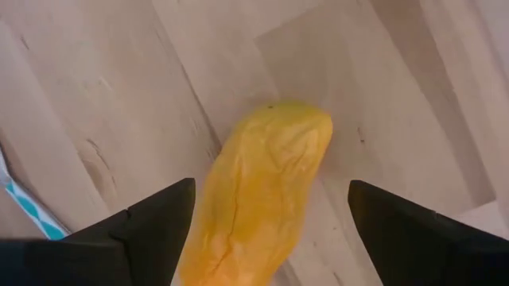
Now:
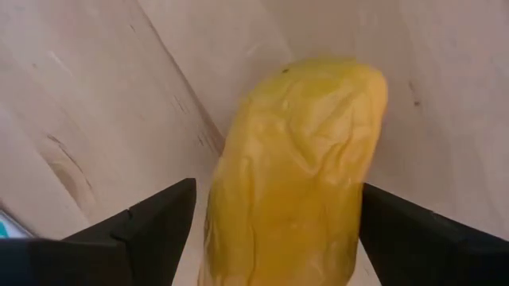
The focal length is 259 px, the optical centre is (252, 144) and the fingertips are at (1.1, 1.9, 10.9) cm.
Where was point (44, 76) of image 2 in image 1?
[93, 94]
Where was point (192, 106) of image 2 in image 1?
[203, 124]
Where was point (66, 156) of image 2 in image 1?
[98, 156]
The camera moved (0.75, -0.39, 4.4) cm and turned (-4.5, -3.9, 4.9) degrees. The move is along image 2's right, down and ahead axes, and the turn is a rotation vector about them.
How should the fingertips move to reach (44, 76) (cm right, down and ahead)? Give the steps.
In image 1: (93, 94)
Lens distortion: small
Corrected for the turn = (93, 94) rotated by (4.5, 3.9, -4.9) degrees = (110, 88)
Parallax in x = 110 - 44 = 66 px
Pixels from centre = 110 - 252 = -142 px
Depth = (focal length × move right - pixels from centre × move ahead) / parallax = (259 × 0.75 - (-142) × 4.4) / 66 = (194.25 - (-624.8)) / 66 = 819.05 / 66 = 12.4 cm
Right of the camera = (x - centre x) × depth / focal length = (44 - 252) × 12.4 / 259 = -10.0 cm
Down from the camera = (y - centre y) × depth / focal length = (76 - 144) × 12.4 / 259 = -3.3 cm
Offset = (right, down, depth) - fingertips = (-10.0, -3.3, 12.4) - (1.1, 1.9, 10.9) = (-11.1, -5.2, 1.5) cm
Between the fingers? no
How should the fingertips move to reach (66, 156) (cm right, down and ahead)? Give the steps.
In image 1: (98, 156)
Lens distortion: small
Corrected for the turn = (98, 156) rotated by (4.5, 3.9, -4.9) degrees = (122, 147)
Parallax in x = 122 - 66 = 56 px
Pixels from centre = 122 - 252 = -130 px
Depth = (focal length × move right - pixels from centre × move ahead) / parallax = (259 × 0.75 - (-130) × 4.4) / 56 = (194.25 - (-572)) / 56 = 766.25 / 56 = 13.7 cm
Right of the camera = (x - centre x) × depth / focal length = (66 - 252) × 13.7 / 259 = -9.8 cm
Down from the camera = (y - centre y) × depth / focal length = (156 - 144) × 13.7 / 259 = 0.6 cm
Offset = (right, down, depth) - fingertips = (-9.8, 0.6, 13.7) - (1.1, 1.9, 10.9) = (-10.9, -1.3, 2.8) cm
Between the fingers? no
